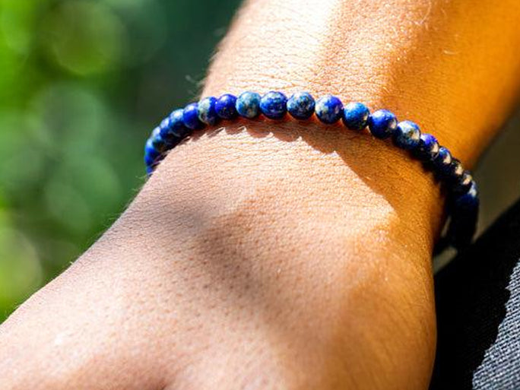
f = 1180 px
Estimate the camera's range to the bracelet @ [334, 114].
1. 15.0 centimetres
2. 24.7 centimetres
2. 24.7 centimetres
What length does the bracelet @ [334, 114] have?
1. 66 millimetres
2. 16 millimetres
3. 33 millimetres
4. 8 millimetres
1. 66 millimetres
